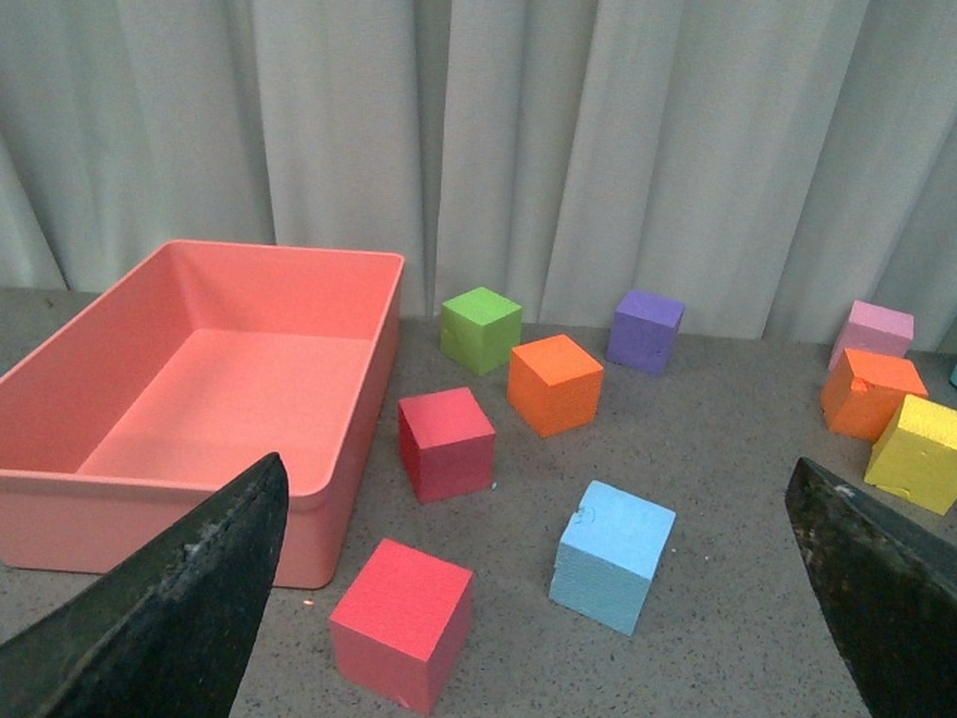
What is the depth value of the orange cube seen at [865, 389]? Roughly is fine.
533 millimetres
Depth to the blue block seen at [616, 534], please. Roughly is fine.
371 millimetres
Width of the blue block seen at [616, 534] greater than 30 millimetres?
yes
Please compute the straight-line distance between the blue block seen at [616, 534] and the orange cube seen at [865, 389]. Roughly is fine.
320 millimetres
